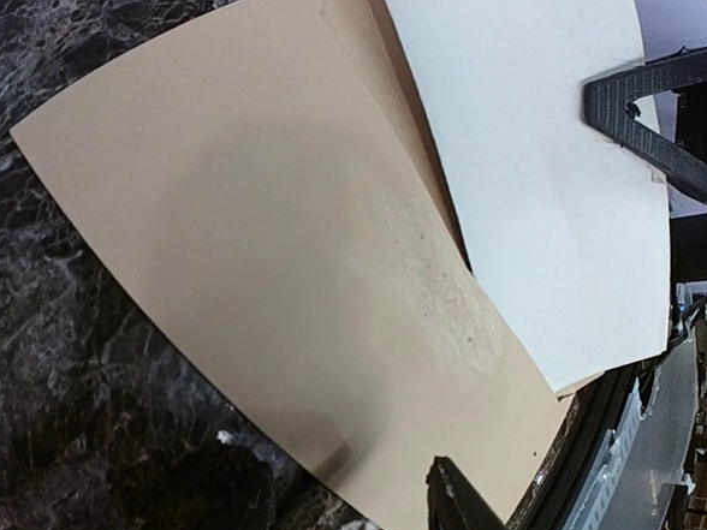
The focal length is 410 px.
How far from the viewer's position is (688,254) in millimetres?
285

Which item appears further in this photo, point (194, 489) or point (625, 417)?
point (625, 417)

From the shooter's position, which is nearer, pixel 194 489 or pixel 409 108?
pixel 194 489

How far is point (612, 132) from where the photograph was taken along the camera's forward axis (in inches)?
4.64

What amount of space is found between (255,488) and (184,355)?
0.034m

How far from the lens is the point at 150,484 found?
0.078 m

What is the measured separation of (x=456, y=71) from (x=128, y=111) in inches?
3.94

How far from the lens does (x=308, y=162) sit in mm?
108

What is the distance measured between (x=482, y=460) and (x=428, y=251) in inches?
3.36

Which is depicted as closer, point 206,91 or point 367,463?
point 206,91

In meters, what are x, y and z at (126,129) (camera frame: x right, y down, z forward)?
(-0.052, -0.031, 0.081)

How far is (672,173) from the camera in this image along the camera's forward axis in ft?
0.379

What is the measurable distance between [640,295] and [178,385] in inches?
6.62

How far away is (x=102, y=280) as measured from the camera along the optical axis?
0.077m

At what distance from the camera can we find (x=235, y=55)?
0.098m

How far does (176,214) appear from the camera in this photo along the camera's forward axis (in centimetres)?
8.7

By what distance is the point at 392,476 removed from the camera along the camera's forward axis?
11.9 centimetres

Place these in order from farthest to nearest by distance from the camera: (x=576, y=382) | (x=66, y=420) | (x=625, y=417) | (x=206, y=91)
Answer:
(x=625, y=417) → (x=576, y=382) → (x=206, y=91) → (x=66, y=420)

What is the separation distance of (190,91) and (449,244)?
0.095m

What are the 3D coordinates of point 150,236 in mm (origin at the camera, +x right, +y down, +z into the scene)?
(-45, -6, 84)

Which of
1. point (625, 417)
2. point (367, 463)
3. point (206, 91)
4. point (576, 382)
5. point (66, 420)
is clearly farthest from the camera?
point (625, 417)

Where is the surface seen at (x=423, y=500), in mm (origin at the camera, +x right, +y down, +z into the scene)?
(25, 81, 125)
